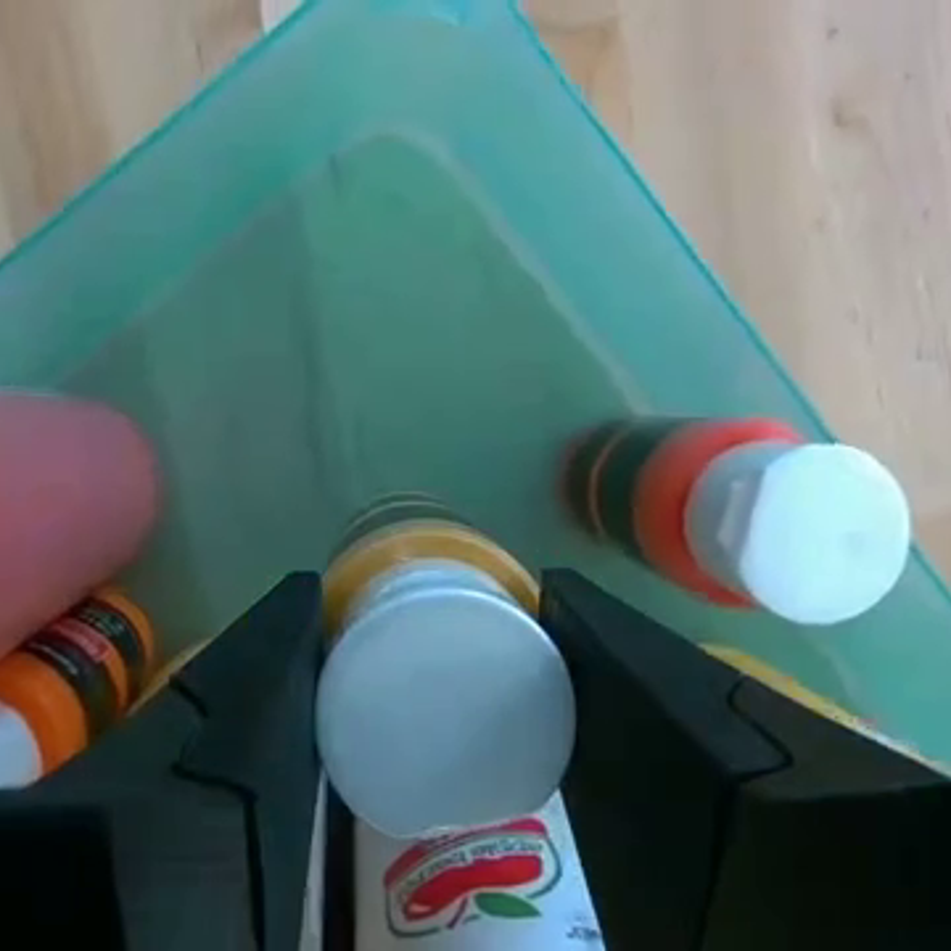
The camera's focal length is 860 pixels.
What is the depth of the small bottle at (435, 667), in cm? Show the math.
Actual size ≈ 2.4 cm
Endpoints: (326, 667), (563, 667)
Size in the image = 563 - 326 = 237 px
Depth = focal length · actual size / size in the image = 860 · 2.4 / 237 = 8.7 cm
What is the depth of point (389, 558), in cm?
10.9
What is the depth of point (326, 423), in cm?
22.4
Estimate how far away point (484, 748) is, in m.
0.09
